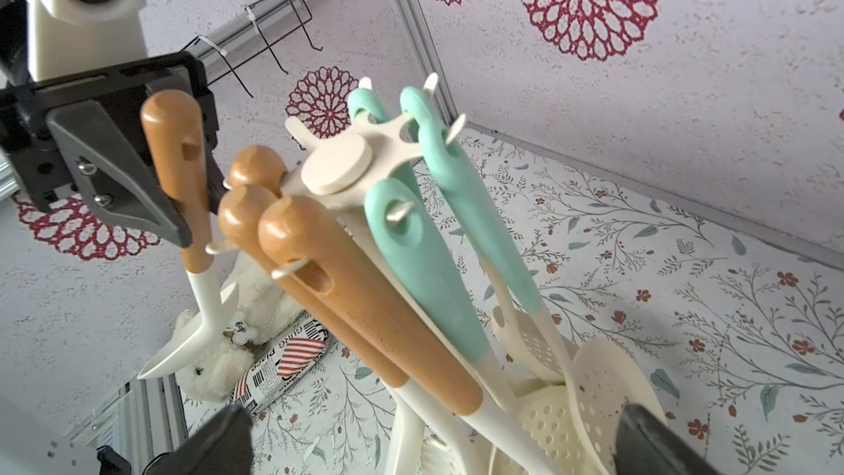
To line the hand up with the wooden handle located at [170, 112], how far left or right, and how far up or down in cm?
left by 10.5; up by 4.7

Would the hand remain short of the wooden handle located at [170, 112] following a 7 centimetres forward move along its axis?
yes

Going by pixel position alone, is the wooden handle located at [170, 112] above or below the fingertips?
above

